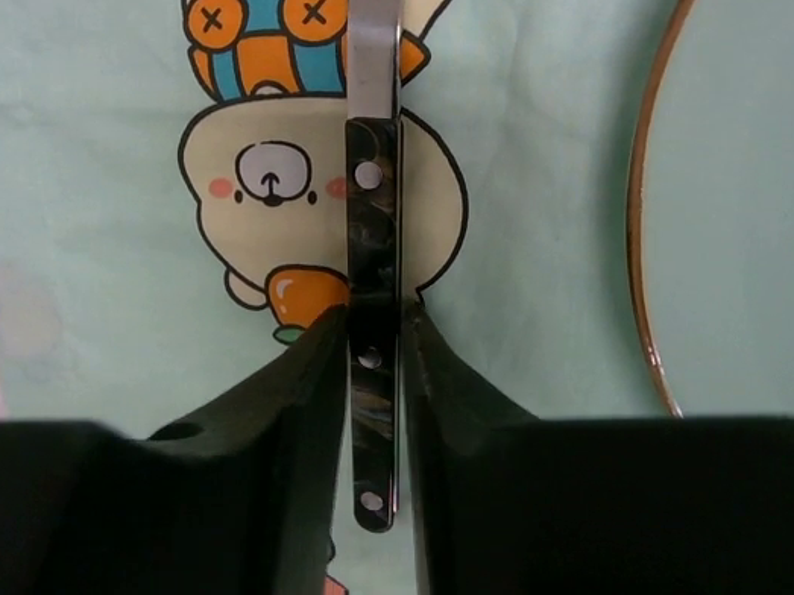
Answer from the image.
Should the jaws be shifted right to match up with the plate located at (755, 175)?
Yes.
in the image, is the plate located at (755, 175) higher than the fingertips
Yes.
